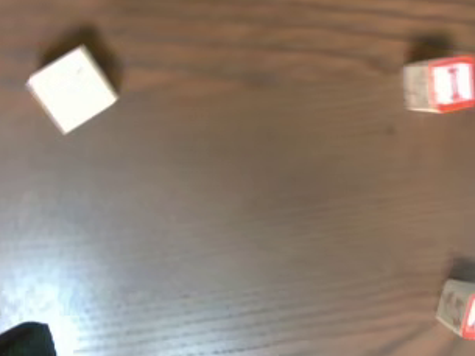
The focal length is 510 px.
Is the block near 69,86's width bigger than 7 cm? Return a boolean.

false

